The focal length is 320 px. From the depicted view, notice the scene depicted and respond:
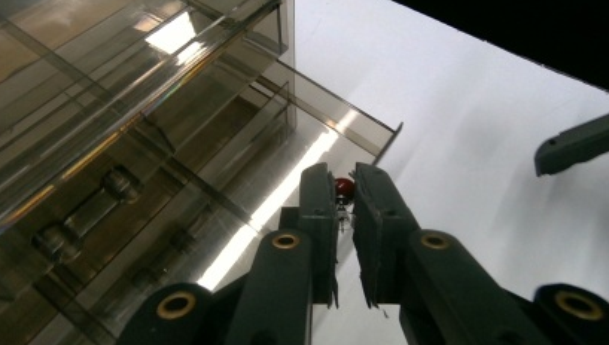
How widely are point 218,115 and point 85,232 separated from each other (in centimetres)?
7.0

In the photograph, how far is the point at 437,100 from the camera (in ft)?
0.800

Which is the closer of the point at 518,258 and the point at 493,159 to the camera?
the point at 518,258

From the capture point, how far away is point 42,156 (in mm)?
98

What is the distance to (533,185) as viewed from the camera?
0.212 m

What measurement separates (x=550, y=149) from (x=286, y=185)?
146 millimetres

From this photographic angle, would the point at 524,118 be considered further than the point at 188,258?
Yes

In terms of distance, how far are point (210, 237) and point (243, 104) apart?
0.083 m

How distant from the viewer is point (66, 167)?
96 mm

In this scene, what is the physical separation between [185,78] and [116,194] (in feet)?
0.152

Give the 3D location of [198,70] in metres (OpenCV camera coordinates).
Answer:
(-0.040, -0.038, 0.121)

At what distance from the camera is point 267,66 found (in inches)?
6.19

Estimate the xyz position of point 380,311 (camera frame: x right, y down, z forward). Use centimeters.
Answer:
(4.1, 7.5, 17.4)

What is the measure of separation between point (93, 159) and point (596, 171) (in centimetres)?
29.0

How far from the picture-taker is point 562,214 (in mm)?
202

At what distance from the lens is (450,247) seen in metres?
0.069

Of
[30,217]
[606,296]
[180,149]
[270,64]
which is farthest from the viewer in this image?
[606,296]

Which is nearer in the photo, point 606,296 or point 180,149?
point 180,149

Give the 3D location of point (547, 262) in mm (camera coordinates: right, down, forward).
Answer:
(144, 53, 188)

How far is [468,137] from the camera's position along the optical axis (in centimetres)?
22.8

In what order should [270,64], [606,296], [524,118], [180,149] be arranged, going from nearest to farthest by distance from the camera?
[180,149]
[270,64]
[606,296]
[524,118]

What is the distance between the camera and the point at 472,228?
197 mm

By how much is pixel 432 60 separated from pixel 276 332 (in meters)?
0.267
